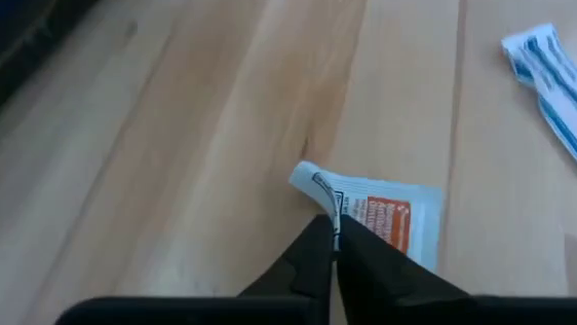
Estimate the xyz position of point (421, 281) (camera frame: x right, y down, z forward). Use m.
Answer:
(0.025, 0.023, 0.061)

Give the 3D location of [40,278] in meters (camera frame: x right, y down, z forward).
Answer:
(-0.076, 0.036, 0.104)

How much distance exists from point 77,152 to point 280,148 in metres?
0.073

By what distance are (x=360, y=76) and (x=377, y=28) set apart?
0.098ft

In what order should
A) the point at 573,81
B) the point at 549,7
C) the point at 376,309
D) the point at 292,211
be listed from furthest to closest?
the point at 549,7 > the point at 573,81 > the point at 292,211 > the point at 376,309

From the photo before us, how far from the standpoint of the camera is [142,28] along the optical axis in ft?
0.485

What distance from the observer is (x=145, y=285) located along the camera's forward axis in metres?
0.104

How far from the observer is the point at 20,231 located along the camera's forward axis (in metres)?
0.110

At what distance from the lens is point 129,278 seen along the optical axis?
0.104 meters

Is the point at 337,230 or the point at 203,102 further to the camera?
the point at 203,102

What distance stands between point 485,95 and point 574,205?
0.054 metres

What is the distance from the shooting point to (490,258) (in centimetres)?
10.9

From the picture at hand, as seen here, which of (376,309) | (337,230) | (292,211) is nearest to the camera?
(376,309)

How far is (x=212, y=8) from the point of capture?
154mm

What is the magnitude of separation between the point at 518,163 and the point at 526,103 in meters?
0.030

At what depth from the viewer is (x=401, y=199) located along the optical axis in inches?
4.60

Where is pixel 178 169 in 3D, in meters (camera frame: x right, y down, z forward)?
(-0.039, 0.002, 0.120)

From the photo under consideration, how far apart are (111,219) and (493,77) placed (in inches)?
6.38

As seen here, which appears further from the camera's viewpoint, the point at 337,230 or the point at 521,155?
the point at 521,155

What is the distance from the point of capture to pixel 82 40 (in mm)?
144

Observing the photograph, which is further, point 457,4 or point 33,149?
point 457,4

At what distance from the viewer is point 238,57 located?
0.143 m

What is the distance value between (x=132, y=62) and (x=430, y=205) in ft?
0.426
